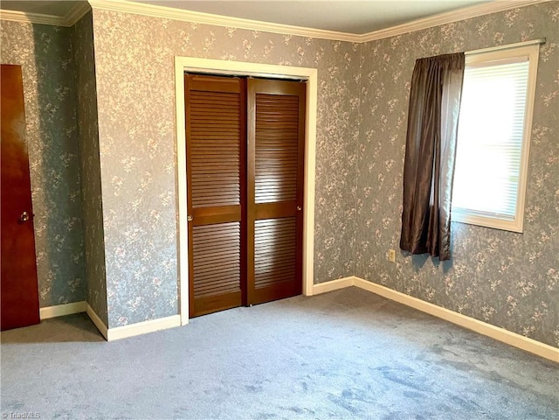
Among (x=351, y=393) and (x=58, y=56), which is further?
(x=58, y=56)

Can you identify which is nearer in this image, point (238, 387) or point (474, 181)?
point (238, 387)

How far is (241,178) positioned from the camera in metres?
3.99

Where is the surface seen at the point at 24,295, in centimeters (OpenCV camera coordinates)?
(-202, 68, 371)

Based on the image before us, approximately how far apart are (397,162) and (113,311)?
2665mm

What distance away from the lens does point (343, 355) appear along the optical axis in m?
3.26

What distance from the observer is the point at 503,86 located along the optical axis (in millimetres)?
3320

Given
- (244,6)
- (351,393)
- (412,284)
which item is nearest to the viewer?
(351,393)

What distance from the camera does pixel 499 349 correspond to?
10.9ft

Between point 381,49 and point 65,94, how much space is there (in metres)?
2.73

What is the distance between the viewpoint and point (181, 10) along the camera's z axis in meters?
3.39

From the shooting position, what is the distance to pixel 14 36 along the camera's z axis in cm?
352

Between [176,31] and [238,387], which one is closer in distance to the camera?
[238,387]

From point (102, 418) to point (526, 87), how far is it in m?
3.34

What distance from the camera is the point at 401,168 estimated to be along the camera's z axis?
13.5ft

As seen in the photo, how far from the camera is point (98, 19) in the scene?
3143mm

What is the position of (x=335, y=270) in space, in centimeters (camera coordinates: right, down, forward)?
(56, 60, 463)

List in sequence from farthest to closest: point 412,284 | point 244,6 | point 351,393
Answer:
point 412,284, point 244,6, point 351,393

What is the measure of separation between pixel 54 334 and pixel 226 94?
2300 millimetres

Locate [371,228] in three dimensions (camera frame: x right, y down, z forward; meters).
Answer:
(0.89, 0.18, 4.50)

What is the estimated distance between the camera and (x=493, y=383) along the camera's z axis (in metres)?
2.89

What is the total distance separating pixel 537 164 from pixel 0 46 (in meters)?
3.93

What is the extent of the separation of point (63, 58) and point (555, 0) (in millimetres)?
3559
